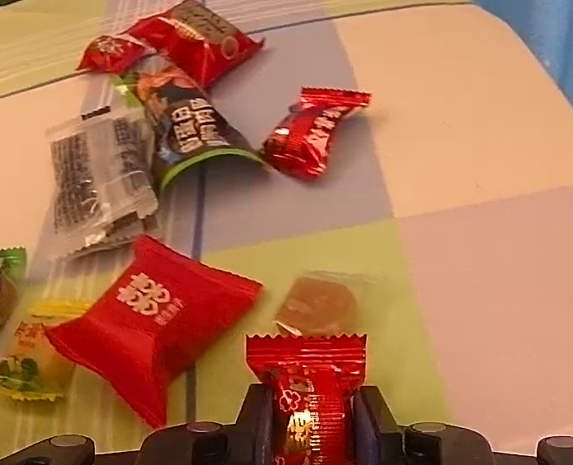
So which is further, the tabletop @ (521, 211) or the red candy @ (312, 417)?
the tabletop
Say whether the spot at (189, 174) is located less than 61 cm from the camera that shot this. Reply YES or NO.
YES
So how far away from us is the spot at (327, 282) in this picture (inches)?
7.9 in
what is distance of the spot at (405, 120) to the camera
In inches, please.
10.9 in
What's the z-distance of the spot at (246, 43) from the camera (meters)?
0.332 m
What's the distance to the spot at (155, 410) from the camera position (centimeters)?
17.2 cm
